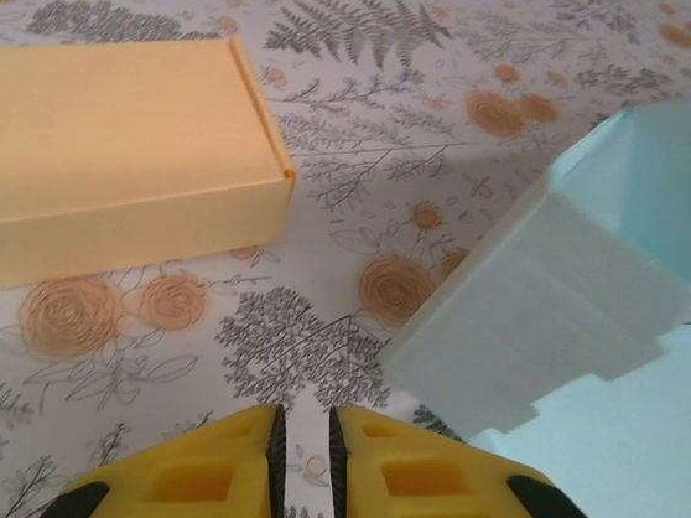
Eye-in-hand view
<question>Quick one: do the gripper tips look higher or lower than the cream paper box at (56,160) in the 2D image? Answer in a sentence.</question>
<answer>In the 2D image, the gripper tips appear lower than the cream paper box at (56,160).</answer>
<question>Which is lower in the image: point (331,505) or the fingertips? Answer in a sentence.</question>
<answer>Point (331,505) is lower in the image.</answer>
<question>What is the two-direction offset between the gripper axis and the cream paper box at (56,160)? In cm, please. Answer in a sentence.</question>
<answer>It's 9.8 cm to the left and 2.2 cm up.</answer>
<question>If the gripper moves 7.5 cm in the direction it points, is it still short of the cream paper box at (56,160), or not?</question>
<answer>yes</answer>
